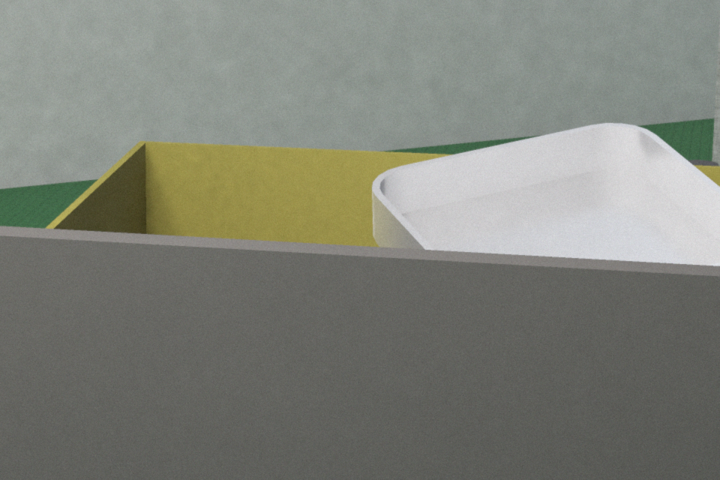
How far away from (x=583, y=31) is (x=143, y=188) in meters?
3.931

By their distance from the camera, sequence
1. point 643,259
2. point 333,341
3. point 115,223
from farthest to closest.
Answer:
point 115,223 > point 643,259 > point 333,341

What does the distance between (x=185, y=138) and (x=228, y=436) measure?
13.384 ft

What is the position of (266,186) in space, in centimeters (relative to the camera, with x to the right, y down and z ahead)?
(-7.6, -4.4, 189.0)

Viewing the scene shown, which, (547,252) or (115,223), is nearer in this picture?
(547,252)

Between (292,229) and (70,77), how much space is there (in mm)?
3321

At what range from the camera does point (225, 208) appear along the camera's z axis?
1.900 metres

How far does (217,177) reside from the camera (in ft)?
6.215

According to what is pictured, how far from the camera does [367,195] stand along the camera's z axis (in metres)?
1.881

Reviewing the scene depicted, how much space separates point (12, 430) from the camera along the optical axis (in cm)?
127.8

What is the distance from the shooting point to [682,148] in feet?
18.461

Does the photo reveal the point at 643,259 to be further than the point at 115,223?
No

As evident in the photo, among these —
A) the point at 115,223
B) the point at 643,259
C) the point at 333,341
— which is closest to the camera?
the point at 333,341

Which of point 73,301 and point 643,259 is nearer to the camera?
point 73,301

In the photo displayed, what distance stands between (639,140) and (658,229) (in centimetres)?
9.4

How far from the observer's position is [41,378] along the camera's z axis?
1.267 meters

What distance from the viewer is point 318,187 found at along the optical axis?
1.885 meters

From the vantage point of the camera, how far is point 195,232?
1909 millimetres

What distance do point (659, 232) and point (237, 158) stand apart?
378 millimetres

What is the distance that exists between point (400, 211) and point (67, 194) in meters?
3.432

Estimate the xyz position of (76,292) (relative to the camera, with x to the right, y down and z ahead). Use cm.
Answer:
(-15.2, 2.8, 125.1)

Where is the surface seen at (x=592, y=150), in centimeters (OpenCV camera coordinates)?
(17.7, -6.8, 177.1)

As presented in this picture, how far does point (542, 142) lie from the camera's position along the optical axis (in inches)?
68.88
